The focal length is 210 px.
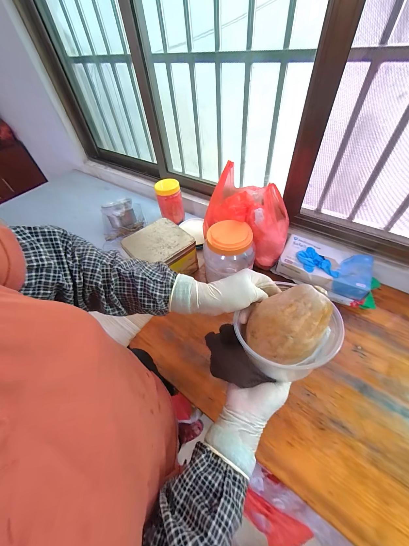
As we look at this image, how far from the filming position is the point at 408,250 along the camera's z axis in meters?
0.552

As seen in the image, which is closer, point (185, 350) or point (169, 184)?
point (185, 350)

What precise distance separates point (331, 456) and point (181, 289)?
0.435 m

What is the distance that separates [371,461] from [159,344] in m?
0.488

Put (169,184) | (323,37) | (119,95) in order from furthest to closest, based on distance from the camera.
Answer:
(119,95) → (169,184) → (323,37)

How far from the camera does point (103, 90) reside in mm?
1037

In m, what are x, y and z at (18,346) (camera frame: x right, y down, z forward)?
(-0.136, 0.054, 0.153)

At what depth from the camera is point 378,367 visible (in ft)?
1.569

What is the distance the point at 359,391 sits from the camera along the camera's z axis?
45.2cm

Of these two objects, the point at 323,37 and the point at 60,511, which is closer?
the point at 60,511

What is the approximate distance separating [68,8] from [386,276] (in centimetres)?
151.7

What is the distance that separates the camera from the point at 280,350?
0.856ft

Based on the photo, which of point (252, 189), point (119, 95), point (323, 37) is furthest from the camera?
point (119, 95)

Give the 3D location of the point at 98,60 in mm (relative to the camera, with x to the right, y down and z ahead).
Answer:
(-460, -917, 902)

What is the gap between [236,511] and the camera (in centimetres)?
21.3

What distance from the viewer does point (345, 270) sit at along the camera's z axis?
1.891 ft

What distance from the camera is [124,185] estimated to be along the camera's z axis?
1118mm

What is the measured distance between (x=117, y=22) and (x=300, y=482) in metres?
1.375

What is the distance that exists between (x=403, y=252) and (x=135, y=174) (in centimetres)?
113.3

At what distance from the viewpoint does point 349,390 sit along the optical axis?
1.490 feet

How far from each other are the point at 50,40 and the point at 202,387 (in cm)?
160.1

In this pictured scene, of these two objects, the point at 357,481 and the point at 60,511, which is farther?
the point at 357,481

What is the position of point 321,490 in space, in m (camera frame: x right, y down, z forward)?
(0.204, 0.380, 0.364)
